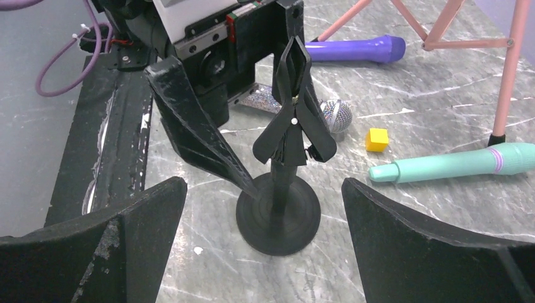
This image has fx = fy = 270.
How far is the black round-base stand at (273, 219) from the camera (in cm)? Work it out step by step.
Actual span ≈ 11.0 cm
Edges: (249, 244), (308, 184)
Span in pixels = √((308 - 249)² + (244 - 184)²) = 84 px
Distance = focal length · actual span / span in pixels = 270 · 11.0 / 84 = 35.4 cm
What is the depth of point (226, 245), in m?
0.34
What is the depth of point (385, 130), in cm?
40.2
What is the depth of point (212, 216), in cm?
35.8
